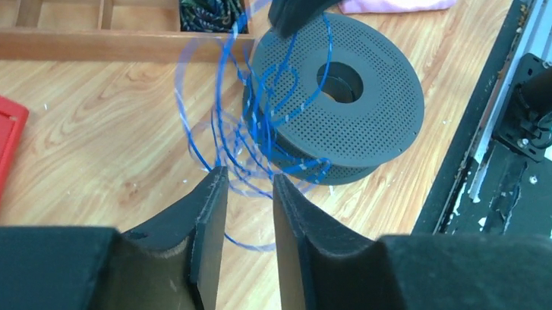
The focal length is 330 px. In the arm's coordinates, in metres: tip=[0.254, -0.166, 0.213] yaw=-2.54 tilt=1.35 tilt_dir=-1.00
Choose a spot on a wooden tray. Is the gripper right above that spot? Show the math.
Wooden tray: pixel (20, 4)
Spot straight below the gripper: (222, 246)
Gap right in the picture ≈ -0.237 m
Gap up in the picture ≈ 0.231 m
Picture right, in the arm's axes = (cos(yaw), sin(yaw)) = (cos(-2.54), sin(-2.54)) = (-0.824, -0.566)
Picture up, in the arm's axes = (-sin(yaw), cos(yaw)) = (0.566, -0.824)
Move = gap right × picture right + gap up × picture up = -0.237 × (-0.824, -0.566) + 0.231 × (0.566, -0.824) = (0.326, -0.056) m
Goal = tip + move = (0.254, -0.166) + (0.326, -0.056) = (0.580, -0.222) m
Distance to move = √(0.326² + (-0.056)²) = 0.331 m
Lined up (within 0.02 m)? 0.331 ≥ 0.02, so no
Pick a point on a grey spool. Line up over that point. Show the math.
Grey spool: pixel (358, 126)
Spot straight below the gripper: (222, 246)
Gap right in the picture ≈ 0.128 m
Gap up in the picture ≈ 0.114 m
Picture right, in the arm's axes = (cos(yaw), sin(yaw)) = (cos(-2.54), sin(-2.54)) = (-0.824, -0.566)
Picture up, in the arm's axes = (-sin(yaw), cos(yaw)) = (0.566, -0.824)
Move = gap right × picture right + gap up × picture up = 0.128 × (-0.824, -0.566) + 0.114 × (0.566, -0.824) = (-0.041, -0.166) m
Goal = tip + move = (0.254, -0.166) + (-0.041, -0.166) = (0.213, -0.332) m
Distance to move = √((-0.041)² + (-0.166)²) = 0.171 m
Lined up before moving (within 0.02 m)? 0.171 ≥ 0.02, so no
